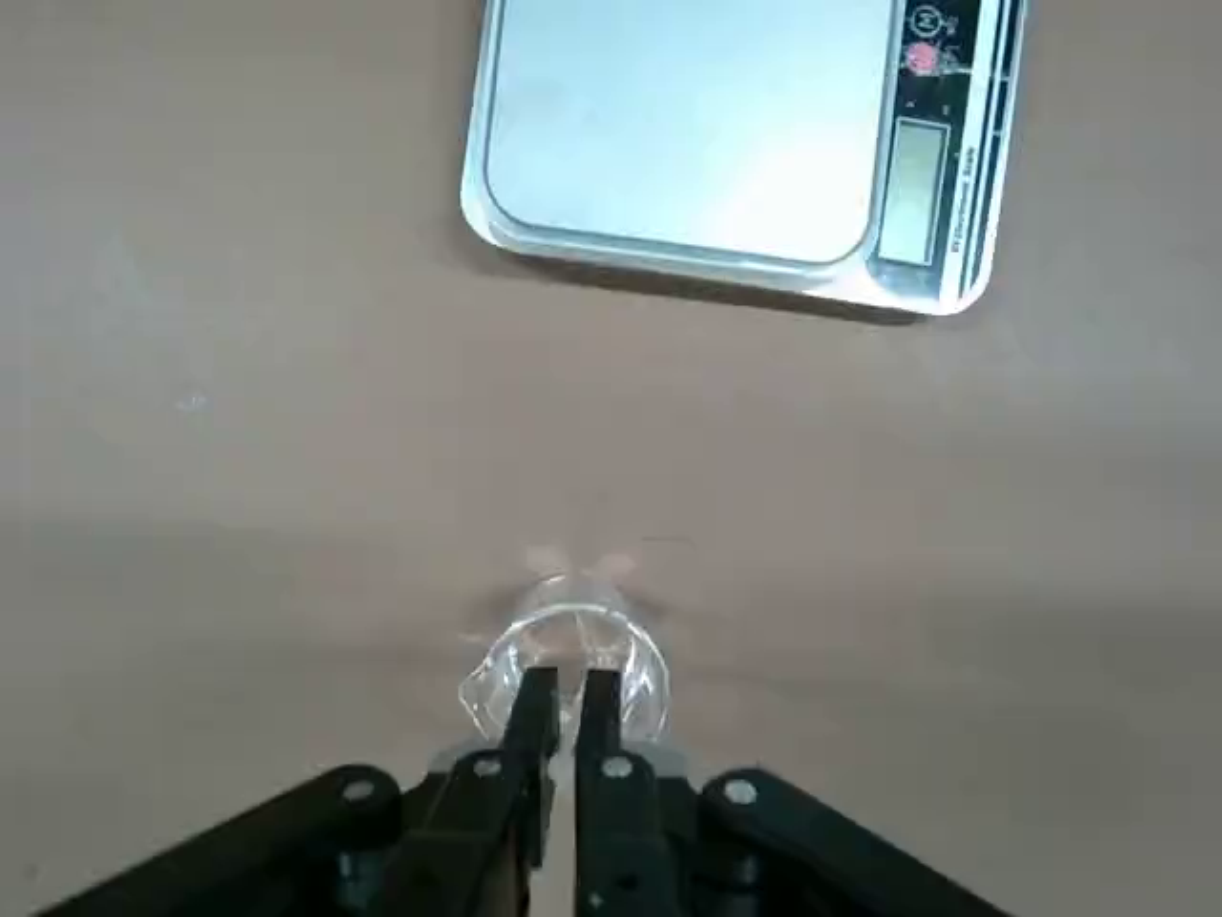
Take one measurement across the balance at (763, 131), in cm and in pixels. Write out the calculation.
Physical span ≈ 20.2 cm
Edges: (471, 95), (1008, 162)
Span in pixels = √((1008 - 471)² + (162 - 95)²) = 541 px
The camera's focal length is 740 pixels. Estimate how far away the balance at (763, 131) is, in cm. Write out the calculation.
Distance = focal length × physical span / span in pixels = 740 × 20.2 / 541 = 27.6 cm
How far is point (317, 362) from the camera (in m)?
0.289
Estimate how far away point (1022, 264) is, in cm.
30.5
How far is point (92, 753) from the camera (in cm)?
28.8
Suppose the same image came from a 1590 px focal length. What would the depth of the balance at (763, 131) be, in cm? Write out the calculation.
Distance = focal length × physical span / span in pixels = 1590 × 20.2 / 541 = 59.4 cm
